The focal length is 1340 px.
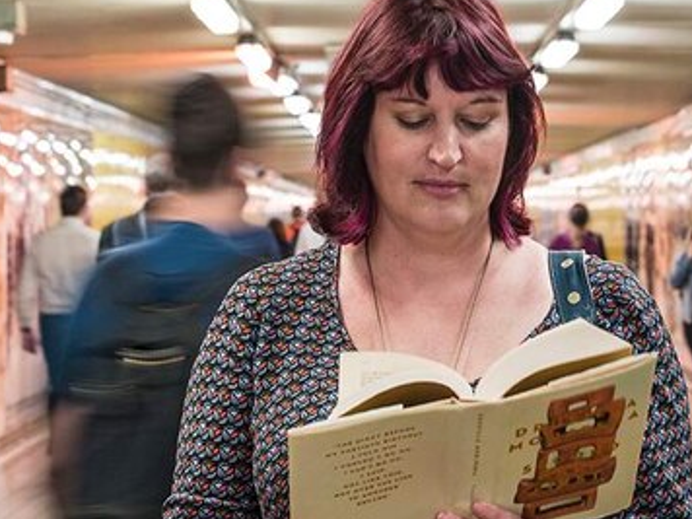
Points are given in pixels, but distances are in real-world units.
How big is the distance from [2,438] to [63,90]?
393cm

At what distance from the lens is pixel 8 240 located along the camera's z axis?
1248 centimetres

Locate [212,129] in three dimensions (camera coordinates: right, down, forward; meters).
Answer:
(-0.32, -0.31, 3.22)

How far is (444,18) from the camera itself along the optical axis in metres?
1.76

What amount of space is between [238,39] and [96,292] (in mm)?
7828

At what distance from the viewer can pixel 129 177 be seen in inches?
678

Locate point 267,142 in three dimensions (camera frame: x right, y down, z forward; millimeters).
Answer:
(-1332, -1984, 22738)

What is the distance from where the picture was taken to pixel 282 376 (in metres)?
1.79

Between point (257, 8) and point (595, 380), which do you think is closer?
point (595, 380)

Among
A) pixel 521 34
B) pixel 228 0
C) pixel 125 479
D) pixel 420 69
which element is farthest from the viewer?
pixel 521 34

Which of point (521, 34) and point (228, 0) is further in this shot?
point (521, 34)

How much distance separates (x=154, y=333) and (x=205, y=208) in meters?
0.34

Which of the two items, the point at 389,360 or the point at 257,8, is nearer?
the point at 389,360

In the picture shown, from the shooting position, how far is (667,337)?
188 centimetres

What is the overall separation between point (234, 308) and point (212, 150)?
1.40 metres

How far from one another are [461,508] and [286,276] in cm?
49

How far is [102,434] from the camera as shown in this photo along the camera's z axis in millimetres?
2864

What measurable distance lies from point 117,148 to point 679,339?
813 cm

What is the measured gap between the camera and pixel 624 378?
1514 millimetres

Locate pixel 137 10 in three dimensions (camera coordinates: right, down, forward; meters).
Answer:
(-1.45, -1.74, 9.34)

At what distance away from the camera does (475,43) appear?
5.75ft

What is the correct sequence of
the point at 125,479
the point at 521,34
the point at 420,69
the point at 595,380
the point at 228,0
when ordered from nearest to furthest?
the point at 595,380 < the point at 420,69 < the point at 125,479 < the point at 228,0 < the point at 521,34

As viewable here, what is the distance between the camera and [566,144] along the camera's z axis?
24422mm
